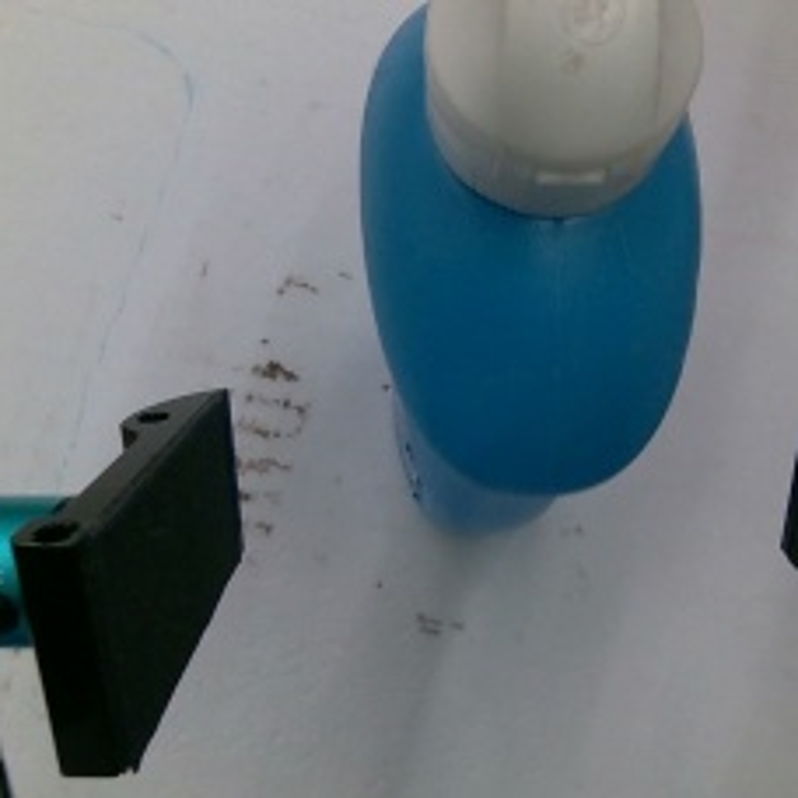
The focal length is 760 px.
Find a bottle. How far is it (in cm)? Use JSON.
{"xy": [526, 145], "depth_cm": 8.7}
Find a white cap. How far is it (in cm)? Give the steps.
Pixel: (565, 78)
Endpoints: (432, 108), (687, 108)
Apparent span = 687 - 432 = 255 px
True span ≈ 3.0 cm
Distance from the camera = focal length · true span / apparent span = 760 · 3.0 / 255 = 8.9 cm
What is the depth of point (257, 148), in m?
0.289
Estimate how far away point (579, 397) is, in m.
0.111
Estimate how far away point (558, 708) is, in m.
0.253
